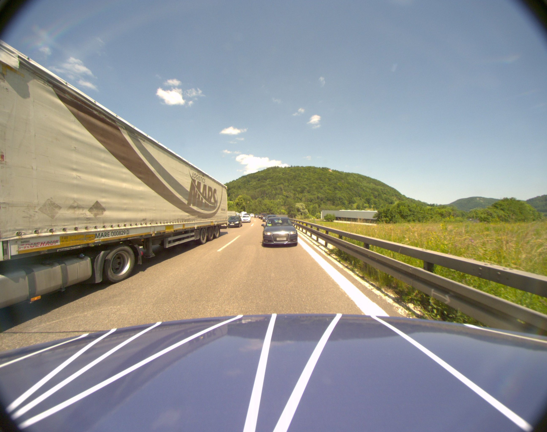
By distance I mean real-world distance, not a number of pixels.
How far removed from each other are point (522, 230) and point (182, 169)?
18273 millimetres

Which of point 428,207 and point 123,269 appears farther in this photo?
point 428,207

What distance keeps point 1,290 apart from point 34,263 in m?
0.45

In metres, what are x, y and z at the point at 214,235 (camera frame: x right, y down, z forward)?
(-3.94, 1.13, 12.50)

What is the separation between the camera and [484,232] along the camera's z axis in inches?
488

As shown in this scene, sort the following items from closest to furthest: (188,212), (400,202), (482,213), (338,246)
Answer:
(338,246), (188,212), (482,213), (400,202)

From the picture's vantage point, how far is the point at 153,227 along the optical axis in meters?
6.02

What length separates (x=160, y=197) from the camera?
21.3 feet

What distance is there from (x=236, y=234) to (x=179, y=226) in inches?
339

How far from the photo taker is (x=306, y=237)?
45.4ft

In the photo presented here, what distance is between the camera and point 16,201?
283 cm

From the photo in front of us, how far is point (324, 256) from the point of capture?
762cm

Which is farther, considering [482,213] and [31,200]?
[482,213]

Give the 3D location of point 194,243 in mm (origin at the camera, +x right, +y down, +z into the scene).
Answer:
(-4233, 1327, 10138)

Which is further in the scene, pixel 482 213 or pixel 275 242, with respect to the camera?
pixel 482 213

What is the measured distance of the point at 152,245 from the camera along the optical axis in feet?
22.9

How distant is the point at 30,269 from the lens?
358 centimetres

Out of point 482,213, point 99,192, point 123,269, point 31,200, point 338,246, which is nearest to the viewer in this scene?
point 31,200

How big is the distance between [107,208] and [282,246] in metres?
7.38

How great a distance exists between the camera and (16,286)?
9.29 ft

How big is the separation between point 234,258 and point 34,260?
5.07 meters

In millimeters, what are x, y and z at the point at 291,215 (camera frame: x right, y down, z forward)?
(2833, -440, 32548)

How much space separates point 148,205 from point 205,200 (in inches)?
198
